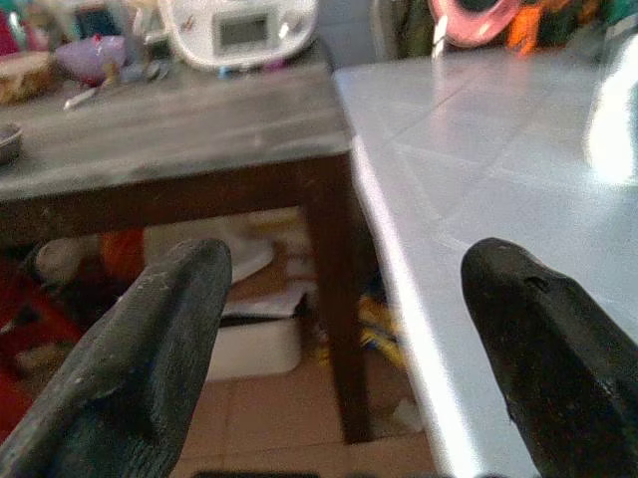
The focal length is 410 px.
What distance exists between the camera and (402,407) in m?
0.903

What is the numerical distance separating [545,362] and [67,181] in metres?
0.487

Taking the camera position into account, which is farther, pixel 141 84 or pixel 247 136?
pixel 141 84

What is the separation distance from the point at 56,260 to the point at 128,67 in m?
0.535

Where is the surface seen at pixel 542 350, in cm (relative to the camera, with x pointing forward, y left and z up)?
(7.0, -3.8, -2.0)

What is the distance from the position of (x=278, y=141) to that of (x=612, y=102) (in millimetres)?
291

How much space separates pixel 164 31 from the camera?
34.56 inches

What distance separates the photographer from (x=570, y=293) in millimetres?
72

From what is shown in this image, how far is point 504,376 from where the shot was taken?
0.274 feet

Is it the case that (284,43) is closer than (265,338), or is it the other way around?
(284,43)

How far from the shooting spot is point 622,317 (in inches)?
7.44

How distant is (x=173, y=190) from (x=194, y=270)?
0.404 metres

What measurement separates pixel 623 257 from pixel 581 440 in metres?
0.203

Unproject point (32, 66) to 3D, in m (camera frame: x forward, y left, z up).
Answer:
(0.764, 0.547, 0.320)

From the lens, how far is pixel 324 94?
22.09 inches

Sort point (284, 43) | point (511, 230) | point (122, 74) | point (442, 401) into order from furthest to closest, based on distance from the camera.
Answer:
point (122, 74)
point (284, 43)
point (511, 230)
point (442, 401)

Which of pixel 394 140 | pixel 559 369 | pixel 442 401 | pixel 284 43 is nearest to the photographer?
pixel 559 369

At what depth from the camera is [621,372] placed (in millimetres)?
59

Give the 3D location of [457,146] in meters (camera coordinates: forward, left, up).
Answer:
(0.371, -0.122, 0.081)

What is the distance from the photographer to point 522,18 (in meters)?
0.619

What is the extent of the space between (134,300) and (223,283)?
0.105 feet

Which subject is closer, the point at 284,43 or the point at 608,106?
the point at 608,106

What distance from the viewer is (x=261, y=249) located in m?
0.955
